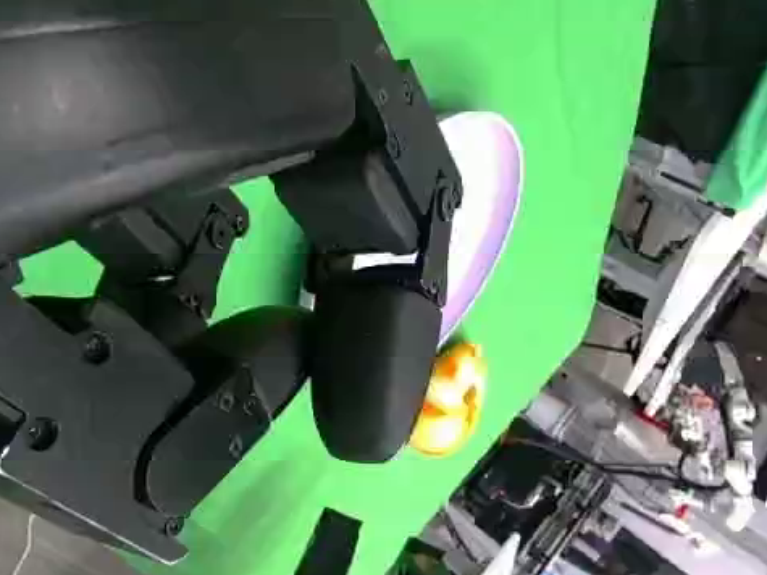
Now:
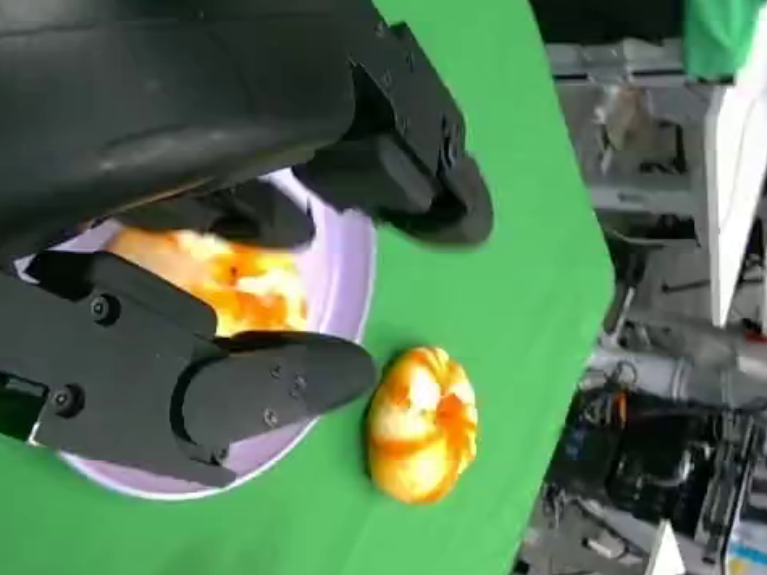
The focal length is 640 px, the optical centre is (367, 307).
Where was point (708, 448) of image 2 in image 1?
[559, 487]
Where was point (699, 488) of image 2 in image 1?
[537, 518]
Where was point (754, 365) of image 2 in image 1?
[628, 435]
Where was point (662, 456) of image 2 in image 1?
[521, 481]
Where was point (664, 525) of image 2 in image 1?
[513, 537]
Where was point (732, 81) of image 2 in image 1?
[731, 215]
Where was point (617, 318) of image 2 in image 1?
hidden
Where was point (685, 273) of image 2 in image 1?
[600, 334]
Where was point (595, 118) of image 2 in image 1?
hidden
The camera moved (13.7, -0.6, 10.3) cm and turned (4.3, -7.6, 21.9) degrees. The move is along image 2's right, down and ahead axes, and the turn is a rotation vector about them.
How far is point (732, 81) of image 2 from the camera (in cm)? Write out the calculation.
Match in image 1: (731, 215)
Lens distortion: small
With the camera's turn undone = (731, 215) rotated by (-4.3, 7.6, -21.9) degrees = (786, 103)
Parallax in x = 786 - 732 = 54 px
Pixels from centre = 786 - 367 = 419 px
Depth = (focal length × move right - pixels from centre × move ahead) / parallax = (640 × 13.7 - 419 × 10.3) / 54 = (8768 - 4315.7) / 54 = 4452.3 / 54 = 82.5 cm
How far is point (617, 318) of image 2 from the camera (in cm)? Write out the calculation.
Match in image 1: hidden, so can't triangulate
Depth by eye ≈ 309.3 cm
